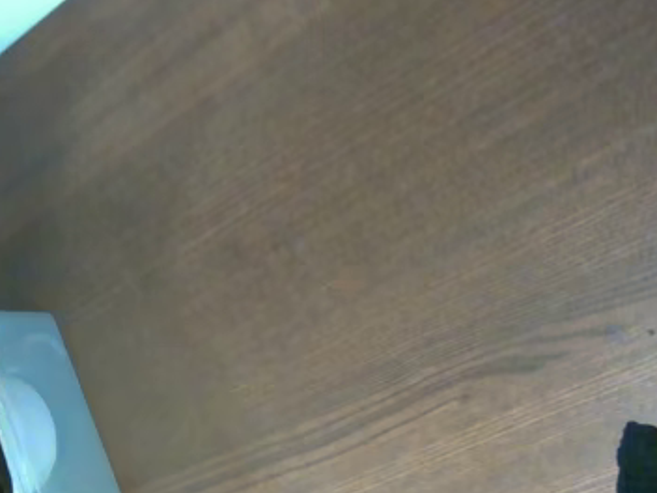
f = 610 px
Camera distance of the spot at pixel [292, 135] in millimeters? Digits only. 426
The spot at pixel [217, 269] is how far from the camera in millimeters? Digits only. 439
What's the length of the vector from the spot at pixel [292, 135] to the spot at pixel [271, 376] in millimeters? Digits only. 169
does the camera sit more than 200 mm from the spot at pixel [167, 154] yes
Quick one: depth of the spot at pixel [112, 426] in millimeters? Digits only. 460
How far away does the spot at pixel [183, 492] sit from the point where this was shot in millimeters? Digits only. 439
